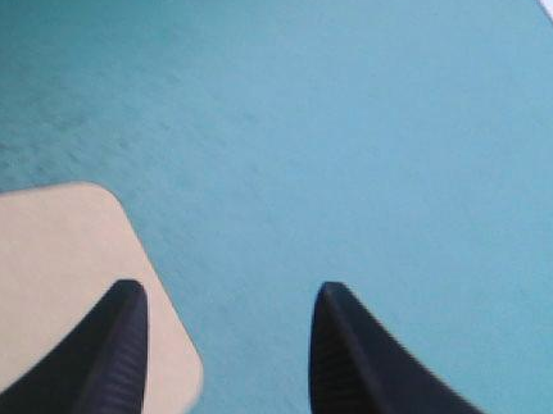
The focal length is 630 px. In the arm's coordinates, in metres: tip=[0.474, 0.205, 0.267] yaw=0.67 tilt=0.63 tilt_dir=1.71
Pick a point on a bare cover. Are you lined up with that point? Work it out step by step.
Bare cover: at (32, 280)
Going straight down, the gripper lands at: (83, 289)
Gap right in the picture ≈ -0.023 m
Gap up in the picture ≈ 0.004 m
Picture right, in the arm's axes = (cos(yaw), sin(yaw)) = (cos(0.67), sin(0.67)) = (0.784, 0.621)
Picture up, in the arm's axes = (-sin(yaw), cos(yaw)) = (-0.621, 0.784)
Move = gap right × picture right + gap up × picture up = -0.023 × (0.784, 0.621) + 0.004 × (-0.621, 0.784) = (-0.021, -0.011) m
Target = tip + move = (0.474, 0.205) + (-0.021, -0.011) = (0.453, 0.194) m
Length of the move = √((-0.021)² + (-0.011)²) = 0.024 m
Lined up (within 0.02 m)? 0.024 ≥ 0.02, so no
